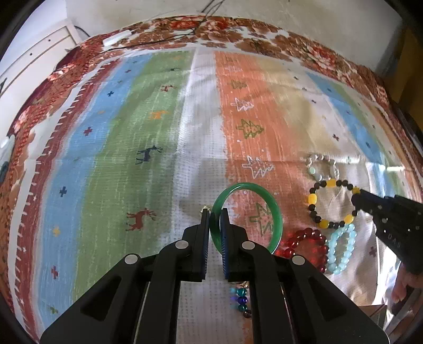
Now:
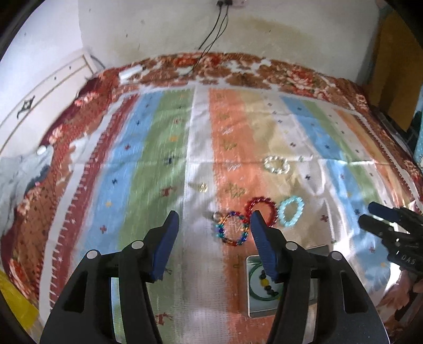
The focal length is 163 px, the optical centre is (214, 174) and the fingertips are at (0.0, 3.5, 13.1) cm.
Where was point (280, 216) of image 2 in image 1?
[331, 258]
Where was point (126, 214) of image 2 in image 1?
[79, 253]
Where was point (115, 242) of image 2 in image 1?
[70, 297]
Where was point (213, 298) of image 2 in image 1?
out of view
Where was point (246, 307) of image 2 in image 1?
out of view
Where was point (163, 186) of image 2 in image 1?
[133, 207]
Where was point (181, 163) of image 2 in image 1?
[167, 160]
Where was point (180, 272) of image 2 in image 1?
out of view
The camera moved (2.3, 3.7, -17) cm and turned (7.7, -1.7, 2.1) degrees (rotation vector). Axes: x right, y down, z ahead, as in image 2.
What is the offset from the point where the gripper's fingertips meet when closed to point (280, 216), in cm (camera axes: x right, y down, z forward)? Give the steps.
Same point in image 1: (331, 258)
Lens distortion: too large to triangulate
Depth by eye ≈ 29.6 cm
Right of the camera ≈ 13.1 cm
Down from the camera ≈ 8.2 cm
Offset = (right, down, depth) − fingertips = (13.1, 8.2, 29.6) − (0.0, 3.5, 13.1) = (13.1, 4.7, 16.5) cm
Between the fingers? no
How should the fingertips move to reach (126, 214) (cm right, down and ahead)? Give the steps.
Same point in image 1: (79, 253)
Lens distortion: too large to triangulate
Depth by eye ≈ 28.2 cm
Right of the camera ≈ -17.3 cm
Down from the camera ≈ 7.8 cm
Offset = (right, down, depth) − fingertips = (-17.3, 7.8, 28.2) − (0.0, 3.5, 13.1) = (-17.3, 4.3, 15.1) cm
Between the fingers? no
